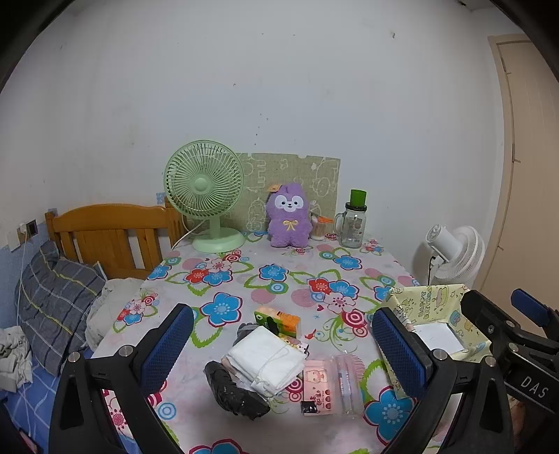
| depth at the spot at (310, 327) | 368 millimeters |
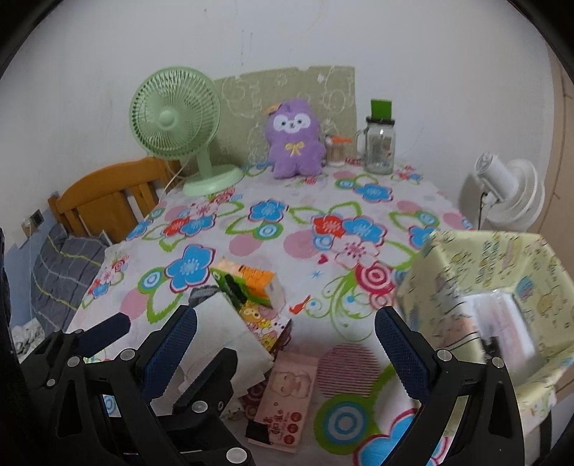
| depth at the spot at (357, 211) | 377 millimeters |
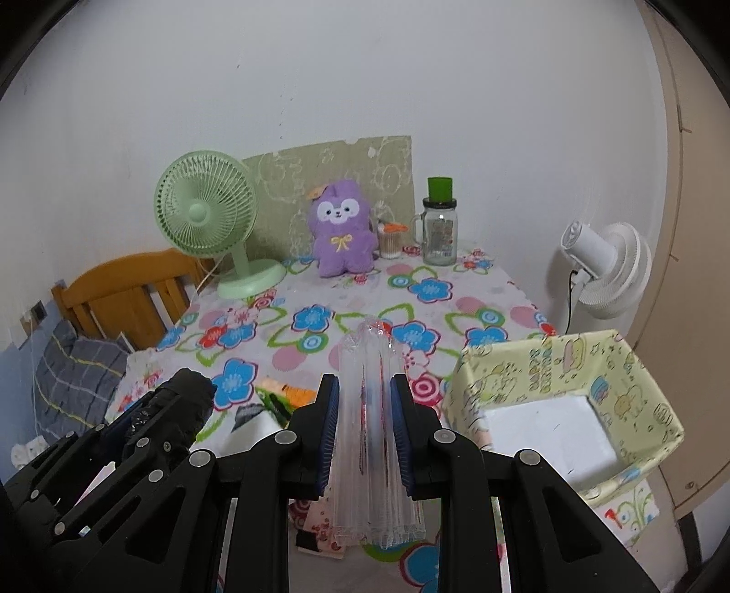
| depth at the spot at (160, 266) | 672 millimeters |
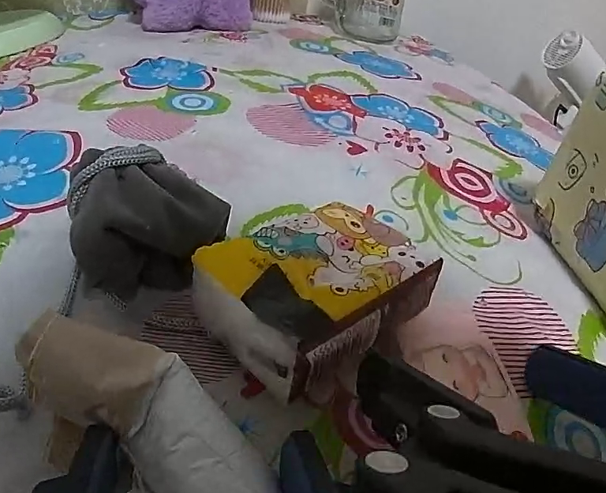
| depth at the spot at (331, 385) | 150 millimeters |
